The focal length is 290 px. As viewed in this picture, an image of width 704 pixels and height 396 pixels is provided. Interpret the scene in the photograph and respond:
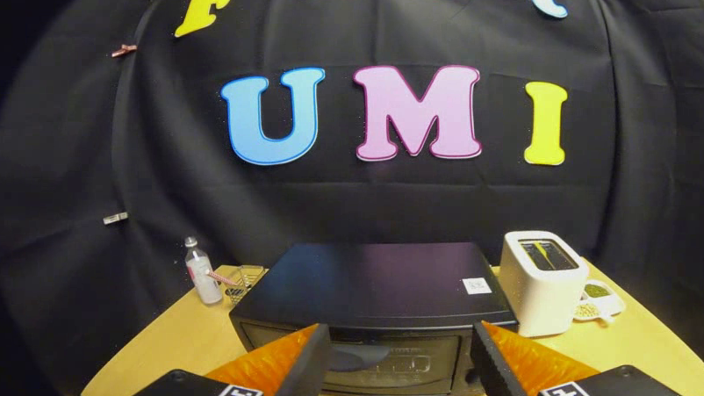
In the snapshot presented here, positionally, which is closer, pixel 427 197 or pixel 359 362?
pixel 359 362

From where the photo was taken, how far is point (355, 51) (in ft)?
2.376

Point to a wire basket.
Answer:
(243, 280)

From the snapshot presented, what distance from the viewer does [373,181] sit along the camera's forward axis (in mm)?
795

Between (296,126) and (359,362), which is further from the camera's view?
(296,126)

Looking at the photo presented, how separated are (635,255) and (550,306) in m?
0.734

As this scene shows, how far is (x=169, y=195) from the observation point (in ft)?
2.734

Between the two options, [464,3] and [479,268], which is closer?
[479,268]

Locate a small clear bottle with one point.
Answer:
(202,271)

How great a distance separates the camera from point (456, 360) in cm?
25.5

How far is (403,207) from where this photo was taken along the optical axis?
2.629 feet

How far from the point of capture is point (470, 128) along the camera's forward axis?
74.1cm

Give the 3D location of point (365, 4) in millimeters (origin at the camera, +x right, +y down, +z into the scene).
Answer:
(7, -674, 682)

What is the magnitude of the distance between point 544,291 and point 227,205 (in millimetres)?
846

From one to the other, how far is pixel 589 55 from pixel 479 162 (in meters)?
0.684

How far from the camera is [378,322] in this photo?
26.6cm

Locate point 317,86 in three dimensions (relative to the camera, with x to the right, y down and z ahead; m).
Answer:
(-0.108, -0.359, 0.753)

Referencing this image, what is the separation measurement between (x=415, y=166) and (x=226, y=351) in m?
0.696

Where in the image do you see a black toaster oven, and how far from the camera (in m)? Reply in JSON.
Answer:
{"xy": [373, 296], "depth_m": 0.316}

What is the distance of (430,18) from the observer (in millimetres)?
679

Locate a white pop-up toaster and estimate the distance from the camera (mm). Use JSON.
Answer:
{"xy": [544, 280], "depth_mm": 350}
